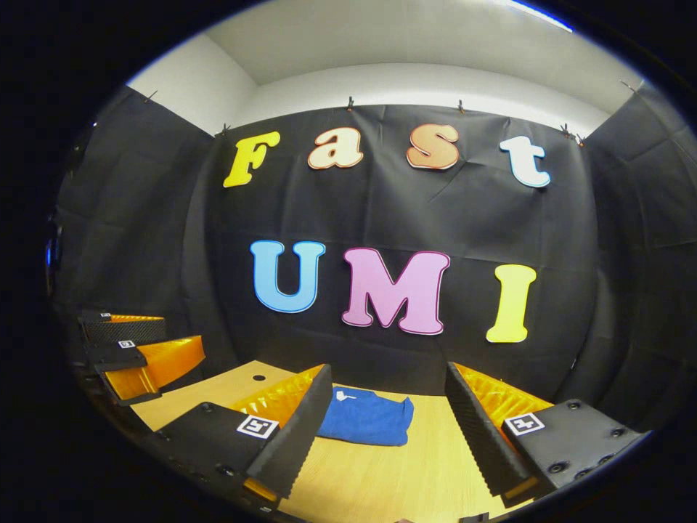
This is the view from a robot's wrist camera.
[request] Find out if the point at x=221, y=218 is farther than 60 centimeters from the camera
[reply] Yes.
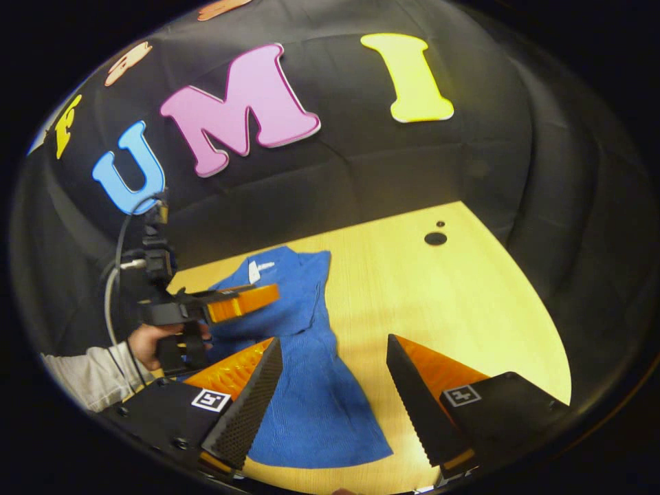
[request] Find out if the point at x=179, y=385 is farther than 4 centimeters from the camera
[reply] Yes.
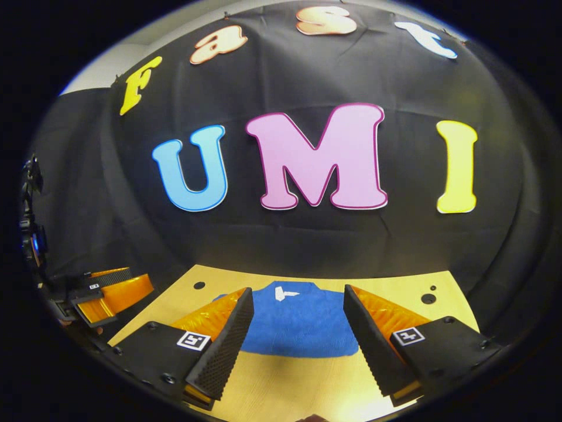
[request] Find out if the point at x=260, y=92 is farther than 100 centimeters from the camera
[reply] No.
